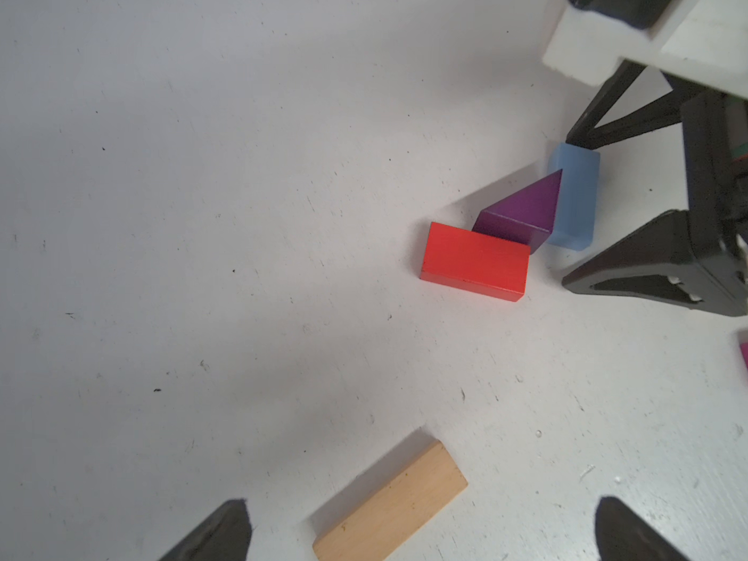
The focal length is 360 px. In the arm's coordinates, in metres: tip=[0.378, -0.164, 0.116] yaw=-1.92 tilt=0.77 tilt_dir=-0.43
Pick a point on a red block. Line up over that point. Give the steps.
Red block: pixel (474, 262)
Where the gripper would land: (380, 457)
Offset right in the picture ≈ 0.051 m
Offset up in the picture ≈ 0.096 m
Picture right, in the arm's axes = (cos(yaw), sin(yaw)) = (cos(-1.92), sin(-1.92)) = (-0.342, -0.940)
Picture up, in the arm's axes = (-sin(yaw), cos(yaw)) = (0.940, -0.342)
Move = offset right × picture right + offset up × picture up = 0.051 × (-0.342, -0.940) + 0.096 × (0.940, -0.342) = (0.073, -0.081) m
Target = tip + move = (0.378, -0.164) + (0.073, -0.081) = (0.451, -0.245) m
Length of the move = √(0.073² + (-0.081)²) = 0.109 m
Lined up before moving (within 0.02 m)? 0.109 ≥ 0.02, so no
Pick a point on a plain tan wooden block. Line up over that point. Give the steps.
Plain tan wooden block: pixel (353, 548)
Where the gripper would land: (380, 457)
Offset right in the picture ≈ -0.013 m
Offset up in the picture ≈ -0.035 m
Picture right, in the arm's axes = (cos(yaw), sin(yaw)) = (cos(-1.92), sin(-1.92)) = (-0.342, -0.940)
Picture up, in the arm's axes = (-sin(yaw), cos(yaw)) = (0.940, -0.342)
Move = offset right × picture right + offset up × picture up = -0.013 × (-0.342, -0.940) + (-0.035) × (0.940, -0.342) = (-0.028, 0.024) m
Target = tip + move = (0.378, -0.164) + (-0.028, 0.024) = (0.350, -0.140) m
Length of the move = √((-0.028)² + 0.024²) = 0.037 m
Lined up before moving (within 0.02 m)? 0.037 ≥ 0.02, so no
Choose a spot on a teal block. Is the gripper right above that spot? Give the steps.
Teal block: pixel (573, 159)
Where the gripper would land: (380, 457)
Offset right in the picture ≈ 0.116 m
Offset up in the picture ≈ 0.160 m
Picture right, in the arm's axes = (cos(yaw), sin(yaw)) = (cos(-1.92), sin(-1.92)) = (-0.342, -0.940)
Picture up, in the arm's axes = (-sin(yaw), cos(yaw)) = (0.940, -0.342)
Move = offset right × picture right + offset up × picture up = 0.116 × (-0.342, -0.940) + 0.160 × (0.940, -0.342) = (0.111, -0.164) m
Target = tip + move = (0.378, -0.164) + (0.111, -0.164) = (0.489, -0.328) m
Length of the move = √(0.111² + (-0.164)²) = 0.198 m
Lined up (within 0.02 m)? 0.198 ≥ 0.02, so no
